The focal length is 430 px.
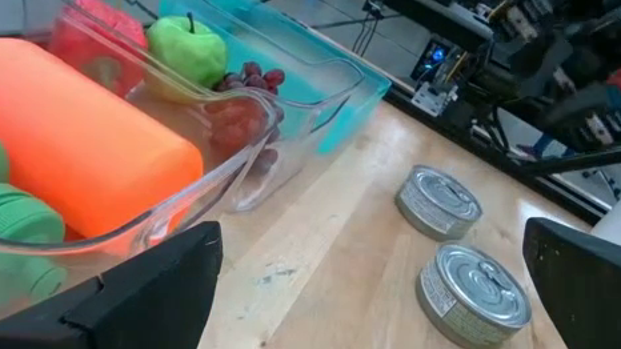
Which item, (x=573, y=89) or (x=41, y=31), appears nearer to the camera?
(x=41, y=31)

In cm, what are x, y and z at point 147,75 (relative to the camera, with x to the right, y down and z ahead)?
(-11.0, -6.7, 29.4)

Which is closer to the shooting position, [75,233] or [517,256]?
[75,233]

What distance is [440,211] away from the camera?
43.5 cm

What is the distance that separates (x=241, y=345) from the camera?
257 mm

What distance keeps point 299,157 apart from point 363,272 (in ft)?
0.379

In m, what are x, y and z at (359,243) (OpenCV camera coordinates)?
(0.043, 0.060, 0.382)

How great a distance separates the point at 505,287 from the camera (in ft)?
1.163

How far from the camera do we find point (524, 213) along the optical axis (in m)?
0.597

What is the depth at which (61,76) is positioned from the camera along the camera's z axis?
254mm

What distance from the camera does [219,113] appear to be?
0.943 ft

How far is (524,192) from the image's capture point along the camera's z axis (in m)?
0.670

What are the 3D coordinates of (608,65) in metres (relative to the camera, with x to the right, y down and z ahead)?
(0.294, -0.107, 0.404)

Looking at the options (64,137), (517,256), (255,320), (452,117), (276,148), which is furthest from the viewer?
(452,117)

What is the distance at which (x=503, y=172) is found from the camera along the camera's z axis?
70.2 centimetres

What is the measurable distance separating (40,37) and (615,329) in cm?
39.8

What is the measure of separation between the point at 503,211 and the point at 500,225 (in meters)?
0.048

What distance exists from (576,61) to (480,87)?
27.7cm

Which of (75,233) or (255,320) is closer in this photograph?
(75,233)

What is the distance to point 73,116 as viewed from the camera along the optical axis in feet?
0.760

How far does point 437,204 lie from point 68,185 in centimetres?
33.1

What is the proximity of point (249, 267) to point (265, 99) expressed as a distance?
0.120 m

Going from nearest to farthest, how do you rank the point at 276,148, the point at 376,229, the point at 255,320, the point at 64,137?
1. the point at 64,137
2. the point at 255,320
3. the point at 276,148
4. the point at 376,229
